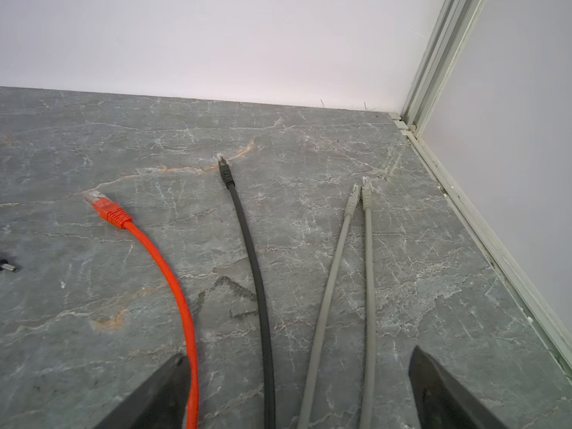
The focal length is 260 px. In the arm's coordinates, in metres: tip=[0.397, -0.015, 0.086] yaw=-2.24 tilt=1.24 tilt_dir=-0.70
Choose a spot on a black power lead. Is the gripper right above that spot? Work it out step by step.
Black power lead: pixel (269, 388)
Where the gripper would land: (286, 411)
Gap right in the image ≈ -0.011 m
Gap up in the image ≈ 0.011 m
Image right, in the arm's axes = (cos(yaw), sin(yaw)) = (cos(-2.24), sin(-2.24)) = (-0.620, -0.784)
Image up, in the arm's axes = (-sin(yaw), cos(yaw)) = (0.784, -0.620)
Move = gap right · image right + gap up · image up = -0.011 · (-0.620, -0.784) + 0.011 · (0.784, -0.620) = (0.015, 0.002) m
Goal = tip + move = (0.397, -0.015) + (0.015, 0.002) = (0.412, -0.013) m
Distance to move = √(0.015² + 0.002²) = 0.015 m
Lined up (within 0.02 m)? 0.015 < 0.02, so yes
